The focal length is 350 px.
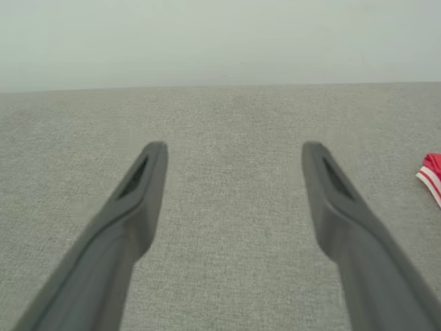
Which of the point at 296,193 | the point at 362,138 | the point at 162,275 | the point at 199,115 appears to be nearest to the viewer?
the point at 162,275

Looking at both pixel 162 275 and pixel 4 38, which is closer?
pixel 162 275

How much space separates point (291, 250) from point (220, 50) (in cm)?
50.2

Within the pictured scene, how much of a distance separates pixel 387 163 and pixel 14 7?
75.2 cm

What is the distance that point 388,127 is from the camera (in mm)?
392

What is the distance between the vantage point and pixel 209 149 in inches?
14.96

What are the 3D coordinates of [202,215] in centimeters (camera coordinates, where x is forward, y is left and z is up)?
(30.8, 1.6, -4.3)

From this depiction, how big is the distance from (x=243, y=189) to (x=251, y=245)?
62 millimetres

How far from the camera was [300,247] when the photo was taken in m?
0.277

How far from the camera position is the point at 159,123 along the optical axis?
1.449ft

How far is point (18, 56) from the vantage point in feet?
2.470

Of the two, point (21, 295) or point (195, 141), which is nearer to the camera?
point (21, 295)

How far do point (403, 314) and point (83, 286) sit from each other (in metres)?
0.059

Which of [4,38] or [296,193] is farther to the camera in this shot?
[4,38]

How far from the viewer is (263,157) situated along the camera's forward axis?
0.361 m

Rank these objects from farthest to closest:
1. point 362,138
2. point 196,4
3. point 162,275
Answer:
1. point 196,4
2. point 362,138
3. point 162,275

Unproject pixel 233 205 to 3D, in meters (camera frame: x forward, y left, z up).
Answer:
(0.314, -0.012, -0.035)

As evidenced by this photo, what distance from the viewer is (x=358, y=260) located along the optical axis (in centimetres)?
7.5

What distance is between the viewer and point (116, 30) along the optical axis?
0.684 metres

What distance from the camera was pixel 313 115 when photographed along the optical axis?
425mm

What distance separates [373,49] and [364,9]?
0.263 ft

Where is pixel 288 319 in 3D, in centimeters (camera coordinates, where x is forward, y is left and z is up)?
(24.0, -4.6, -10.2)

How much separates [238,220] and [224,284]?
0.189ft
